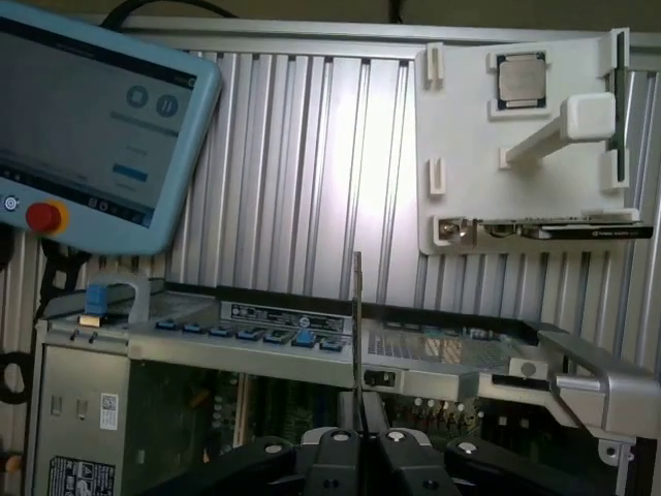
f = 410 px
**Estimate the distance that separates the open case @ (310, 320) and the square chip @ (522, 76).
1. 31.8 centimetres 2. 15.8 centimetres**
1

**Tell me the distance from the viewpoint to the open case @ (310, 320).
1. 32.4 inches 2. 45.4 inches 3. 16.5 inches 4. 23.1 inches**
3

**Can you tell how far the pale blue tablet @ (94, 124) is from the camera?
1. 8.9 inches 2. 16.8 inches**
2

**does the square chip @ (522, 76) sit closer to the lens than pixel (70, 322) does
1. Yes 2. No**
2

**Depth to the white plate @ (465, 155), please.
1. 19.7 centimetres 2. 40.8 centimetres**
2

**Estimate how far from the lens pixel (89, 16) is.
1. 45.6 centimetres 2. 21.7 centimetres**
1

